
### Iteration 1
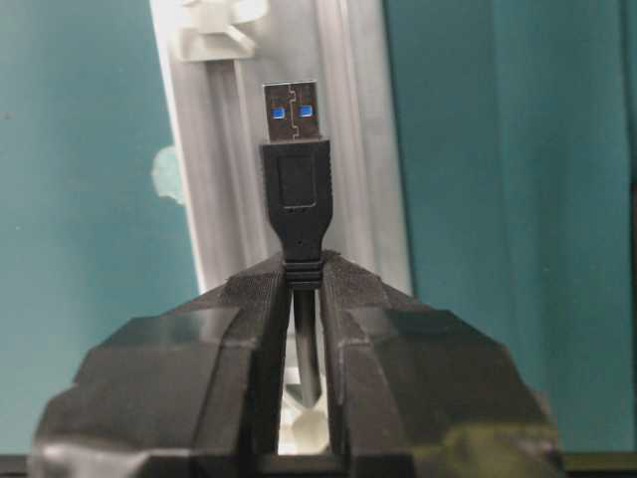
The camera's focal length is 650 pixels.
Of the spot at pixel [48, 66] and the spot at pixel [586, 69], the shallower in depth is the spot at pixel [48, 66].
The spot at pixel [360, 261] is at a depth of 19 cm.
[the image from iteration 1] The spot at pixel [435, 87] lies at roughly 21 cm from the camera.
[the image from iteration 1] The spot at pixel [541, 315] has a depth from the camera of 23 cm.

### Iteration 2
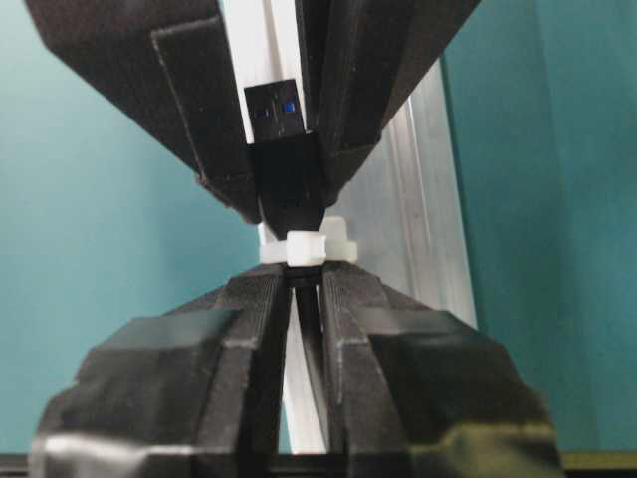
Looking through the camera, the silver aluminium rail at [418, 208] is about 21 cm away.
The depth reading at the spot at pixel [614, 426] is 22 cm.
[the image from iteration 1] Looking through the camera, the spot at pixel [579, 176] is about 22 cm away.
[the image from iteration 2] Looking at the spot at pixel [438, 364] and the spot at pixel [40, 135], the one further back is the spot at pixel [40, 135].
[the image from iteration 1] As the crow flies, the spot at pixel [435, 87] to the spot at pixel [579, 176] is 6 cm.
